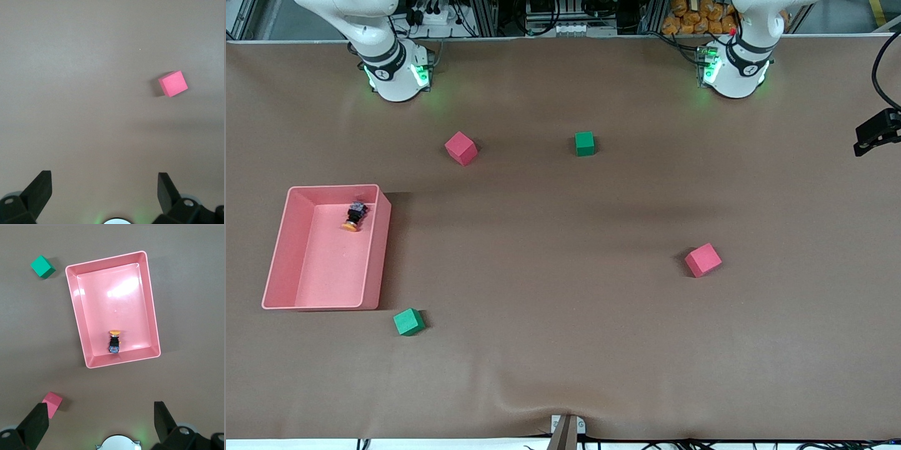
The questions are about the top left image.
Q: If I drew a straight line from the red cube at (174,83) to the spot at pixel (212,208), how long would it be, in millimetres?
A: Estimated: 515 mm.
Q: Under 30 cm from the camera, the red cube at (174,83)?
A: no
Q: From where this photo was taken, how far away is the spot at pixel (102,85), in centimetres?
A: 60.4 cm.
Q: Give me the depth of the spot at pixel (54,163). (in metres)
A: Looks like 0.672 m.
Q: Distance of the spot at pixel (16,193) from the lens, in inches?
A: The depth is 26.4 in.
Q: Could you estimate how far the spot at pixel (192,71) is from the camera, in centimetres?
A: I'd say 57.8 cm.
